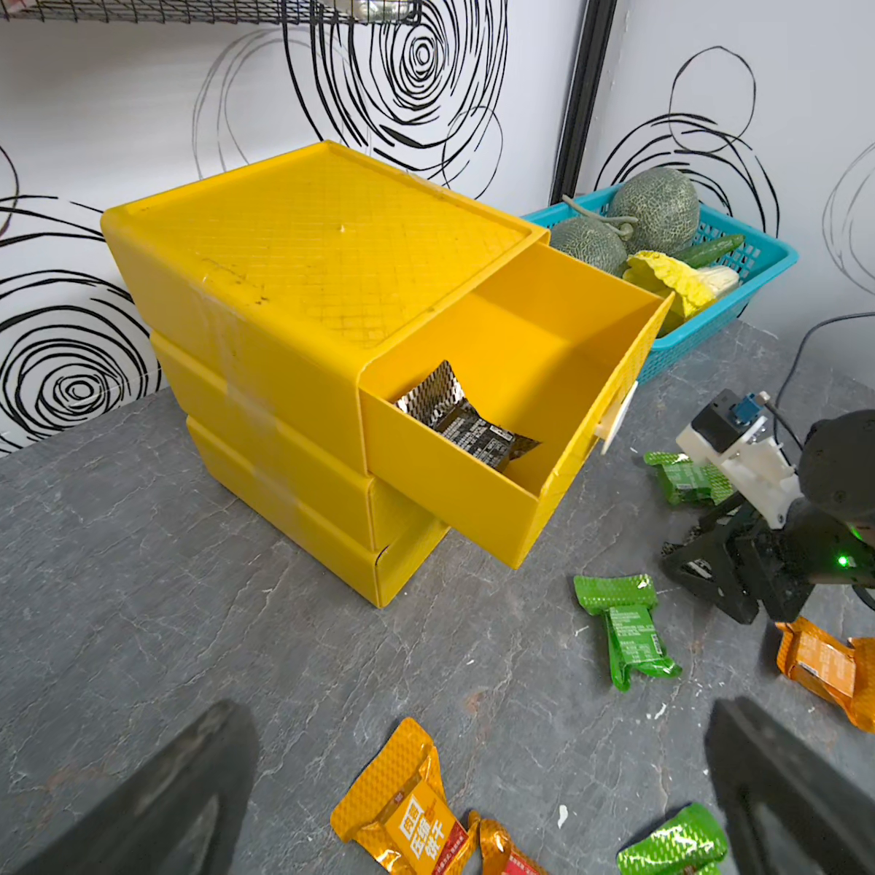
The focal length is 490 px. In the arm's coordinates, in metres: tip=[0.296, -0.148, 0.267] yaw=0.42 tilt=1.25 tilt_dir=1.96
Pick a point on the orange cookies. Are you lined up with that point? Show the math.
Orange cookies: at (413, 819)
Going straight down, the gripper lands at: (437, 874)
Error right in the picture ≈ -0.015 m
Error up in the picture ≈ 0.022 m
Picture right, in the arm's axes = (cos(yaw), sin(yaw)) = (cos(0.42), sin(0.42)) = (0.913, 0.408)
Picture up, in the arm's axes = (-sin(yaw), cos(yaw)) = (-0.408, 0.913)
Move = error right × picture right + error up × picture up = -0.015 × (0.913, 0.408) + 0.022 × (-0.408, 0.913) = (-0.023, 0.014) m
Goal = tip + move = (0.296, -0.148) + (-0.023, 0.014) = (0.273, -0.134) m
Length of the move = √((-0.023)² + 0.014²) = 0.027 m
Lined up (within 0.02 m)? 0.027 ≥ 0.02, so no
